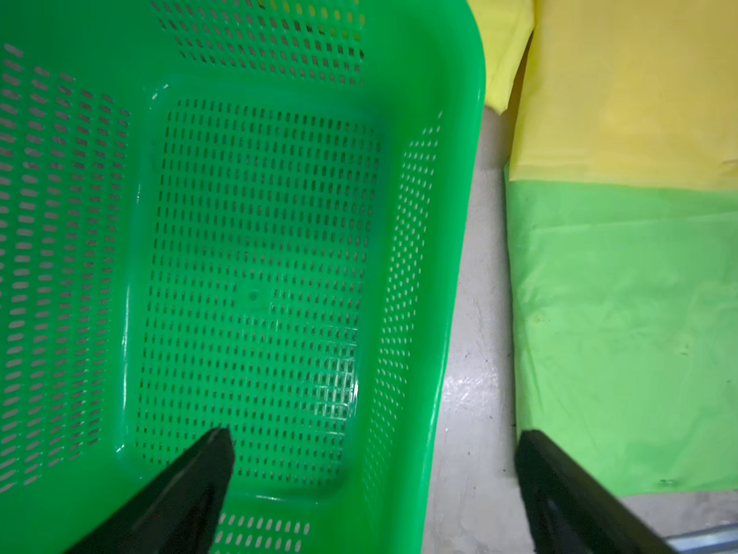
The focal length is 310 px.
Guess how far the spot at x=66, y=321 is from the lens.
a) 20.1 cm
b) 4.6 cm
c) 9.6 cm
a

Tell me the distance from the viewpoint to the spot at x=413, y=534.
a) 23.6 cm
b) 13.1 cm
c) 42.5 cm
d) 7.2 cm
b

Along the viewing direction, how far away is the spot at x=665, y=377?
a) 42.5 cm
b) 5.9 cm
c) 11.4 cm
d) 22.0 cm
d

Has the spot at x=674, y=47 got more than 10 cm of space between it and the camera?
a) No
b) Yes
b

